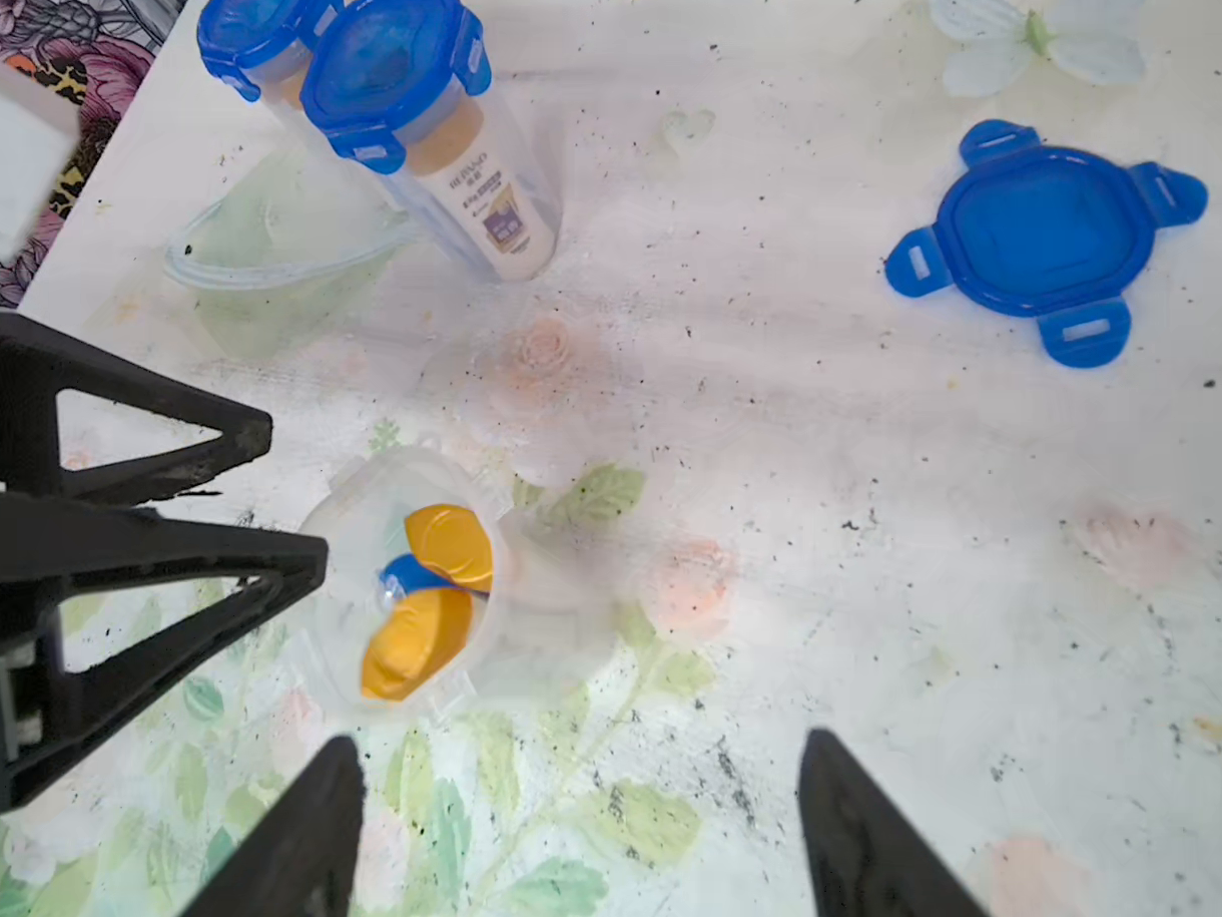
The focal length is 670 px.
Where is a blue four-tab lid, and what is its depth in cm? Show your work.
Pixel: (1045, 226)
Endpoints: (1010, 315), (1082, 152)
Size in the image = sqrt((1082 - 1010)**2 + (315 - 152)**2) = 178 px
Actual size ~ 8.7 cm
Depth = focal length * actual size / size in the image = 670 * 8.7 / 178 = 32.7 cm
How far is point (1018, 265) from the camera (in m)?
0.313
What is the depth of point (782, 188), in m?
0.377
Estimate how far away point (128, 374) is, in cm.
20.1
